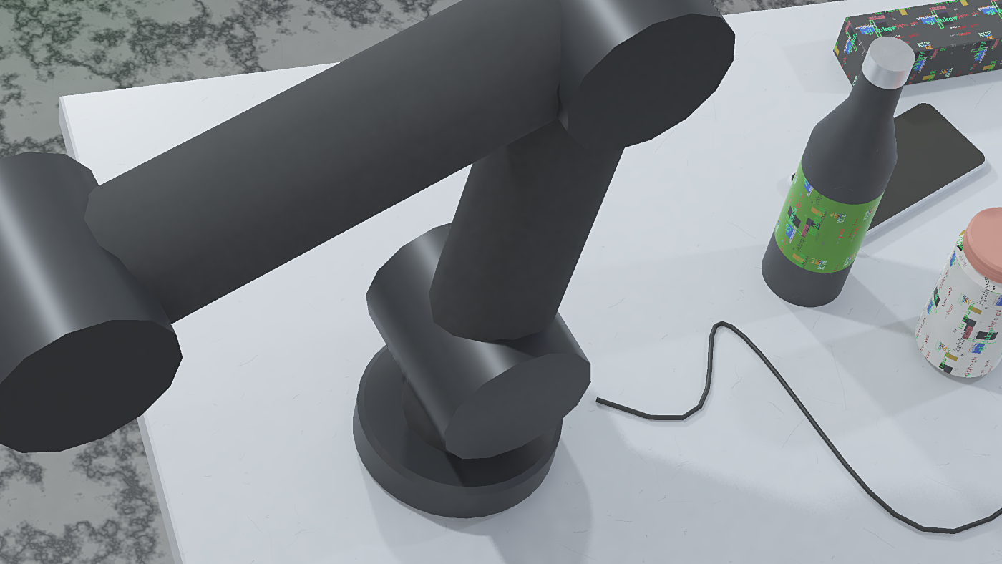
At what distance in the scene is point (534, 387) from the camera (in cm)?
154.0

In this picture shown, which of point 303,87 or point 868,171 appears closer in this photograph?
point 303,87

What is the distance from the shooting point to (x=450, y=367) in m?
1.521

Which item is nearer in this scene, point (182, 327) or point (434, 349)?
point (434, 349)

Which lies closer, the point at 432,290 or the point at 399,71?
the point at 399,71

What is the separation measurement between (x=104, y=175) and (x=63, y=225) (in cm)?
52.1

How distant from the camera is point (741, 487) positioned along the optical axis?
167.0 cm

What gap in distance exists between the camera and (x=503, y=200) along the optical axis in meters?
1.431

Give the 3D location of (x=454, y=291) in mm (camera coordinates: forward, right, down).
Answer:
(1504, -28, 6)

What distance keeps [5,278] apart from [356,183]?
18.4 centimetres

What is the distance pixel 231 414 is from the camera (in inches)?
64.68

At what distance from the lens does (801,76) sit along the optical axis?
6.261ft

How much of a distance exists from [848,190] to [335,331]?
13.97 inches

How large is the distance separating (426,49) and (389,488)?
0.406 meters

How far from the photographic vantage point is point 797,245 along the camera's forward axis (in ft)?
5.674

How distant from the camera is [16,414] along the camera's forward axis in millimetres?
1225

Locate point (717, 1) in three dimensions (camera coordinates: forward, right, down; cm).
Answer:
(328.1, 28.1, -36.5)

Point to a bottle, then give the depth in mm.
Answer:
[839,183], 1669 mm
